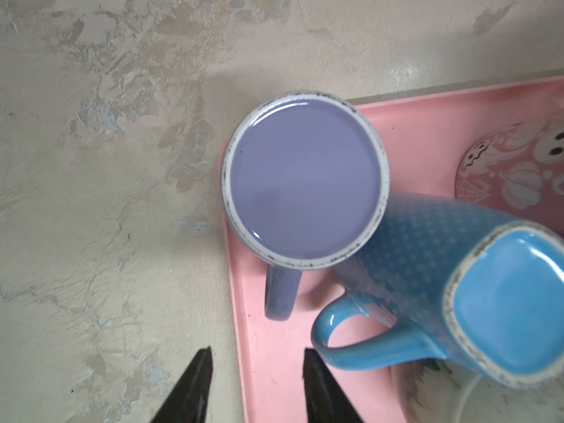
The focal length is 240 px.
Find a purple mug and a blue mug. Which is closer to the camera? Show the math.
Purple mug: at (306, 179), depth ≈ 10.8 cm
Blue mug: at (518, 307), depth ≈ 8.3 cm
Depths: 8.3 < 10.8
Answer: blue mug
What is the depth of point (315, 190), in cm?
10.7
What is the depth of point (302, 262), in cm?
10.4
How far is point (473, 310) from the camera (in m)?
0.084
